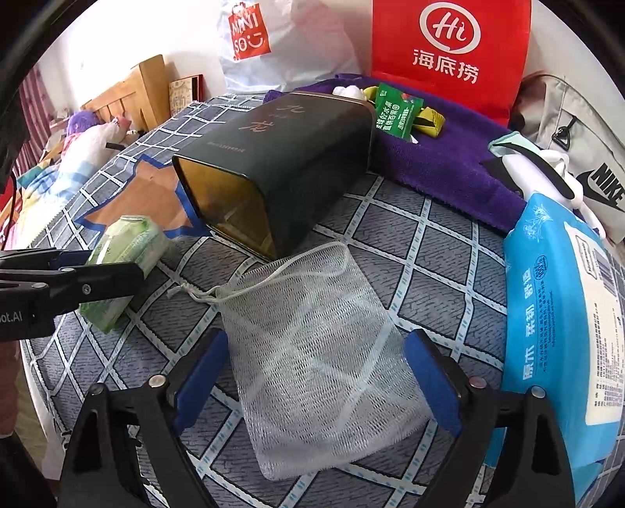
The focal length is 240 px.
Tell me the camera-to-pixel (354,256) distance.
0.142 meters
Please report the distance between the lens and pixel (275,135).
0.109 meters
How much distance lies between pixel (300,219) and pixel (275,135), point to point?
0.048 meters
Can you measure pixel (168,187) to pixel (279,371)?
0.190 meters
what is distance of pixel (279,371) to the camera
0.106 meters
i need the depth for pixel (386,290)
0.129 meters
